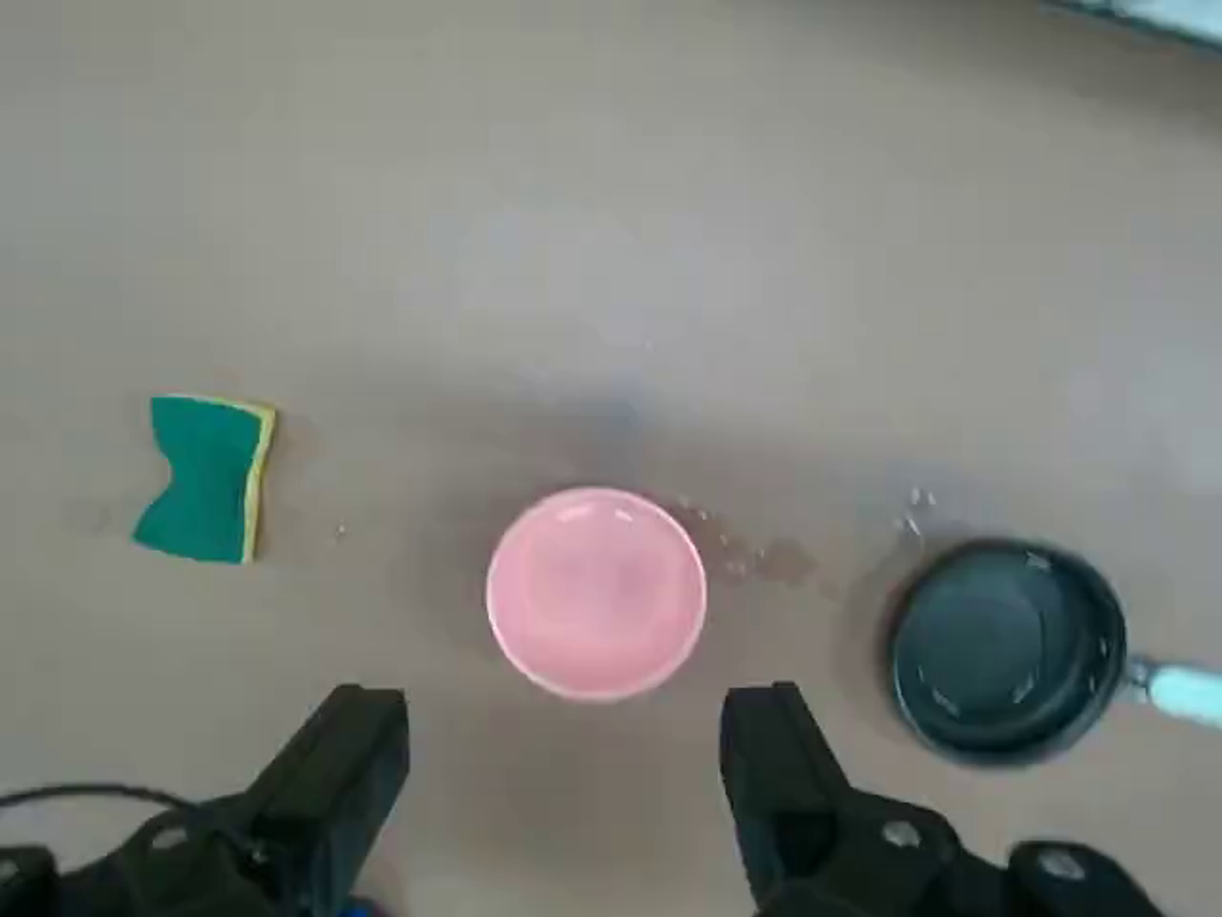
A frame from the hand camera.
If the photo were mistakenly rotated 180 degrees and then flipped left-to-right, which side of centre would the sponge be on, right or left? -> Left
For someone facing the lens head-on, which arm, left or right, could reach the sponge without crossing their body? -> Right
